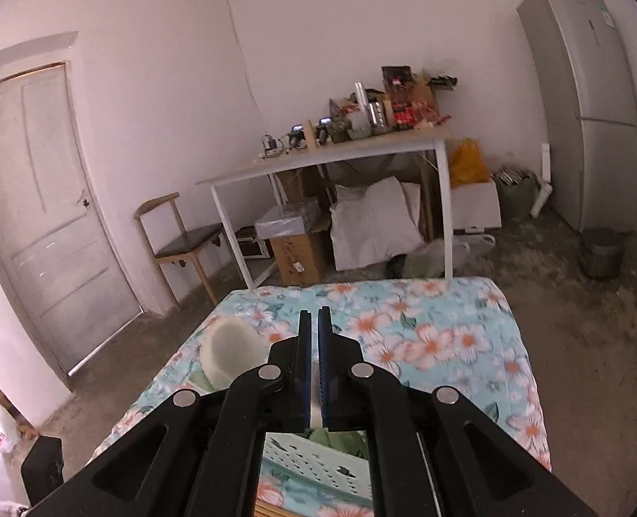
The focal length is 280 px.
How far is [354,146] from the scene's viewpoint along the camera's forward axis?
895mm

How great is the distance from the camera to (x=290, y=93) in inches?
83.45

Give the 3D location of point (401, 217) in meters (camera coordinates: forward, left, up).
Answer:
(1.507, -0.476, 0.233)

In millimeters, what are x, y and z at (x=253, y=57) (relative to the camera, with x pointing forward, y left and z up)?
(2079, 616, 1947)

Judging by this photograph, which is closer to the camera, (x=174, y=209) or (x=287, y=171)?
(x=174, y=209)

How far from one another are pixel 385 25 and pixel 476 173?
1.339m

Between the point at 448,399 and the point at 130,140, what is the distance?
77.74 inches

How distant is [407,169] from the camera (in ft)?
5.958

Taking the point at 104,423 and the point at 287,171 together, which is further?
the point at 287,171

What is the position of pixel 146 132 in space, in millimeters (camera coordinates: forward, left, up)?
(1448, 1161, 849)

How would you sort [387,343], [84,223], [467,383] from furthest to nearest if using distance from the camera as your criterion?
1. [84,223]
2. [387,343]
3. [467,383]

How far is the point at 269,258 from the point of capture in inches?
79.18

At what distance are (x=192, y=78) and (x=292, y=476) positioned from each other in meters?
2.454

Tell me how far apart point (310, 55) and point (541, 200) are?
85.24 inches

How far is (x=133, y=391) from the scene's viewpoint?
994 millimetres

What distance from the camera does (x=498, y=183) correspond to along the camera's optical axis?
59.42 inches

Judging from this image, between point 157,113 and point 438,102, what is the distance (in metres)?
2.035

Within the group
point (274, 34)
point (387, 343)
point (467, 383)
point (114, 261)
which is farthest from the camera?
point (274, 34)

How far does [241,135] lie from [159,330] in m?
1.756

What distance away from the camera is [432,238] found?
5.342 ft

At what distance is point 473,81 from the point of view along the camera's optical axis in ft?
4.783

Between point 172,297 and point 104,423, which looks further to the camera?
point 172,297

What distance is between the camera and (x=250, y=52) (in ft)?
6.772
